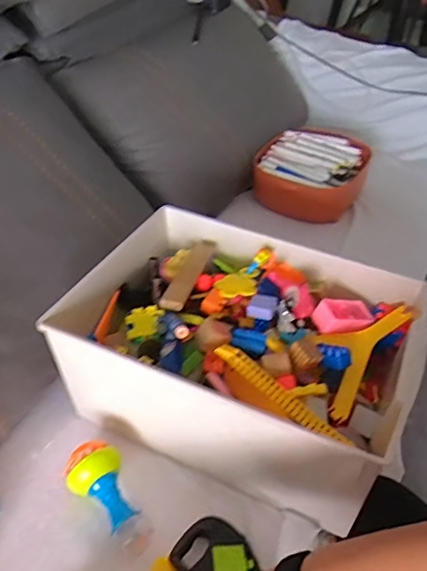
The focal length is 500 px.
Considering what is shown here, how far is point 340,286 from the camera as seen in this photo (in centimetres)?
71.1

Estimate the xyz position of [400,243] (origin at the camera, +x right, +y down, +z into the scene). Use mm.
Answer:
(434, -98, 1154)

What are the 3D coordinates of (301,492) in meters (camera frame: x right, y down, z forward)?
(0.096, 0.225, 0.549)

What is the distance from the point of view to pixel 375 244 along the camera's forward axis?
110.3 centimetres

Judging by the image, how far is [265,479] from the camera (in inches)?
22.06

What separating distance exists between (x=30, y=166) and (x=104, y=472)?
0.451 meters

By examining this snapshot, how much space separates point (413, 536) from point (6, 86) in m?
0.835

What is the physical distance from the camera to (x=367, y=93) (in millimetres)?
1325

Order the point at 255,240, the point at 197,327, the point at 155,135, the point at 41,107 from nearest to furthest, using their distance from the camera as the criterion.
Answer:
the point at 197,327 → the point at 255,240 → the point at 41,107 → the point at 155,135

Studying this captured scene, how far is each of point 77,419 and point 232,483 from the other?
22.2 cm

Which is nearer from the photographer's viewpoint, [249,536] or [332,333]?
[249,536]

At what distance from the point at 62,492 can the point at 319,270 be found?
437 millimetres

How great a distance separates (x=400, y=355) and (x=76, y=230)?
0.487m

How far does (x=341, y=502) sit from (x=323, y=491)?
0.025m

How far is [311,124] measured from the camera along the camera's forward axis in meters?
1.517

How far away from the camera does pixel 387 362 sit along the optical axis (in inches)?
26.06

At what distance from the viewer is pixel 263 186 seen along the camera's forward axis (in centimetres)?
107.4

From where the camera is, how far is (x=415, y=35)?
2.201 meters

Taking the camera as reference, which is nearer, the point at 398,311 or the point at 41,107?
the point at 398,311

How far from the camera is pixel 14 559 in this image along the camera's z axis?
54.0cm

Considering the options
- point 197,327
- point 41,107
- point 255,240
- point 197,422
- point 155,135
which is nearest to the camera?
point 197,422

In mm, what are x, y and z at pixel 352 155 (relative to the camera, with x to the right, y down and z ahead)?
(312, -292, 1111)

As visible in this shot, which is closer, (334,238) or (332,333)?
(332,333)
